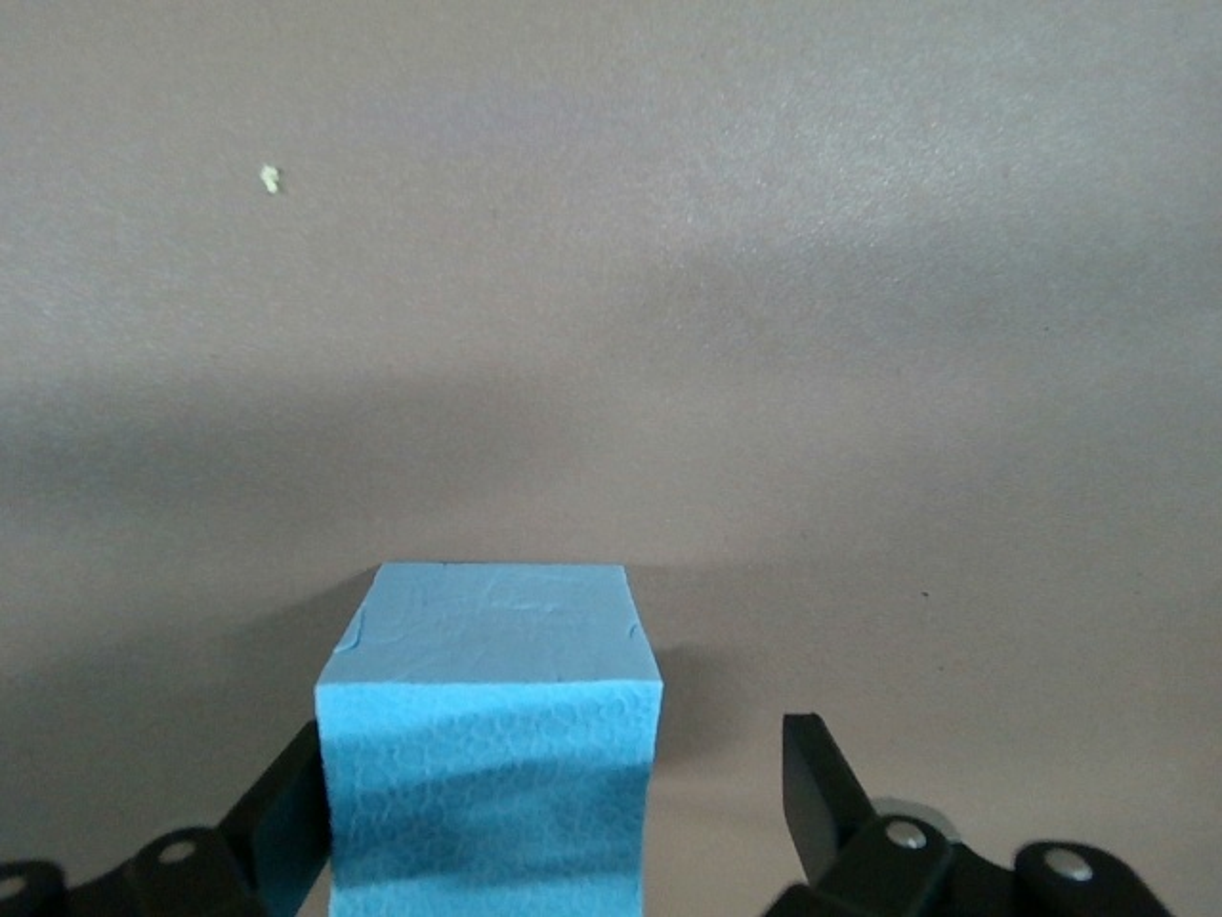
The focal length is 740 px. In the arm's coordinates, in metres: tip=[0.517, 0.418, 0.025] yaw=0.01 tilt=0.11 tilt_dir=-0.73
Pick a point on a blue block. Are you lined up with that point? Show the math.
Blue block: pixel (489, 692)
Spot straight below the gripper: (566, 730)
Offset right in the picture ≈ -0.013 m
Offset up in the picture ≈ 0.029 m
Picture right, in the arm's axes = (cos(yaw), sin(yaw)) = (cos(0.01), sin(0.01)) = (1.000, 0.010)
Picture up, in the arm's axes = (-sin(yaw), cos(yaw)) = (-0.010, 1.000)
Move = offset right × picture right + offset up × picture up = -0.013 × (1.000, 0.010) + 0.029 × (-0.010, 1.000) = (-0.013, 0.029) m
New position = tip + move = (0.517, 0.418) + (-0.013, 0.029) = (0.504, 0.447) m
Length of the move = √((-0.013)² + 0.029²) = 0.032 m
Lined up (within 0.02 m)? 0.032 ≥ 0.02, so no
